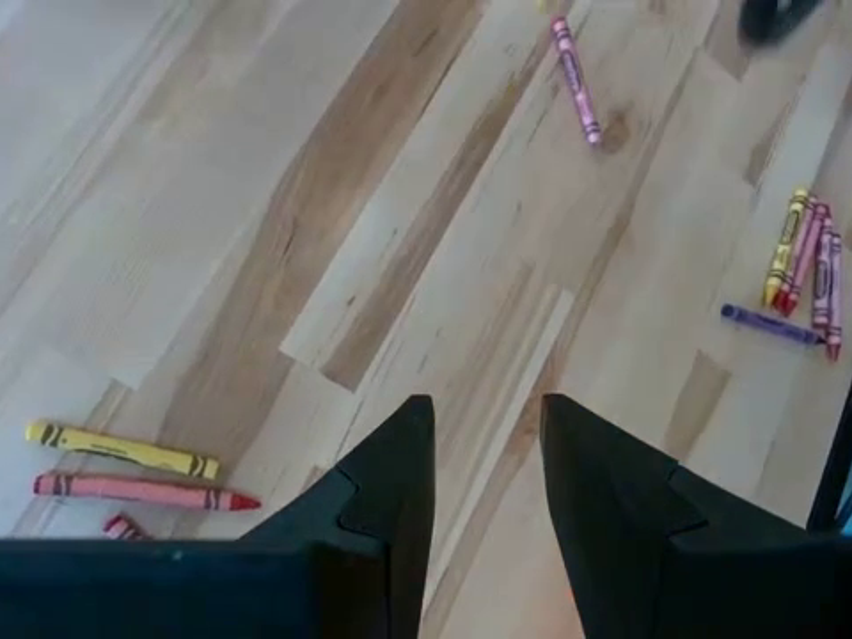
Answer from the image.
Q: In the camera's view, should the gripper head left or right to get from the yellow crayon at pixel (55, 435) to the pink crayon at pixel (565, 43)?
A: Right.
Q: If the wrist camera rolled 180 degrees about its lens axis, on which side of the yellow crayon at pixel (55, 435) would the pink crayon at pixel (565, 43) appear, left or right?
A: Left.
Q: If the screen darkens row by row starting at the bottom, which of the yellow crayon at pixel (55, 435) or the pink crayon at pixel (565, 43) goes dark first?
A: The yellow crayon.
